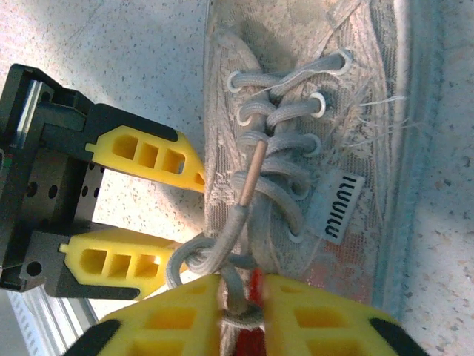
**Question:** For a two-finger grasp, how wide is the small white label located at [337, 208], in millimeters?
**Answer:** 15

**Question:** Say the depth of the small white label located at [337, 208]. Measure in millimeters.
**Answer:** 99

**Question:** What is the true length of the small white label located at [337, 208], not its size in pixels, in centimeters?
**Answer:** 2.4

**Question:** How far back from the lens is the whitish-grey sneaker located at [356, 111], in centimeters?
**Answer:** 10.0

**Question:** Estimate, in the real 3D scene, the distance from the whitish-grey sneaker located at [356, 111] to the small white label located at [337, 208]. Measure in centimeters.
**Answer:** 3.4

